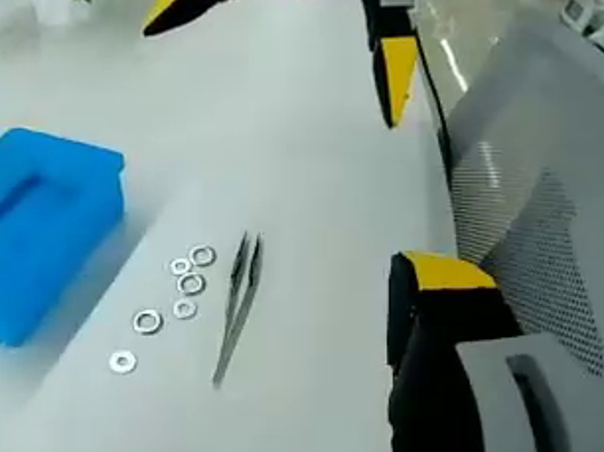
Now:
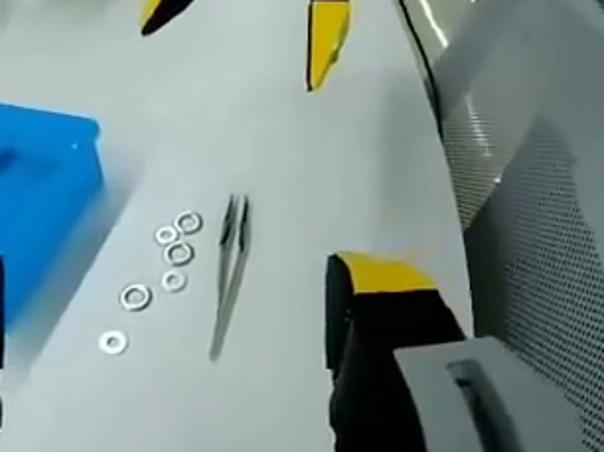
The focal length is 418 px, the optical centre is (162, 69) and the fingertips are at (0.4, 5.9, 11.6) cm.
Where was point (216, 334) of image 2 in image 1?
[221, 361]
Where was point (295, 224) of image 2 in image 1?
[306, 259]
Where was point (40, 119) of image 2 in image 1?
[68, 148]
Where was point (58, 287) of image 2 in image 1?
[74, 307]
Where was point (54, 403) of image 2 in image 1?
[63, 416]
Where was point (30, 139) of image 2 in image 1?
[57, 166]
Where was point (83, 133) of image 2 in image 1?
[109, 164]
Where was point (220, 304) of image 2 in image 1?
[226, 334]
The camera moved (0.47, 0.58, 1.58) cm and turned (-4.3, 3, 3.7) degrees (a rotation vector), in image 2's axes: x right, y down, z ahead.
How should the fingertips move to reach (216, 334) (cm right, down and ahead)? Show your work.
Same point in image 1: (221, 361)
Lens distortion: too large to triangulate
Estimated depth ≈ 19.7 cm
Right of the camera ≈ 3.0 cm
Down from the camera ≈ 14.7 cm
Offset = (right, down, depth) - fingertips = (3.0, 14.7, 19.7) - (0.4, 5.9, 11.6) = (2.6, 8.8, 8.1) cm
Between the fingers? no
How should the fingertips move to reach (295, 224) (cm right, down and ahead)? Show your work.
Same point in image 1: (306, 259)
Lens distortion: too large to triangulate
Estimated depth ≈ 25.7 cm
Right of the camera ≈ 8.9 cm
Down from the camera ≈ 10.4 cm
Offset = (right, down, depth) - fingertips = (8.9, 10.4, 25.7) - (0.4, 5.9, 11.6) = (8.5, 4.5, 14.1) cm
Between the fingers? no
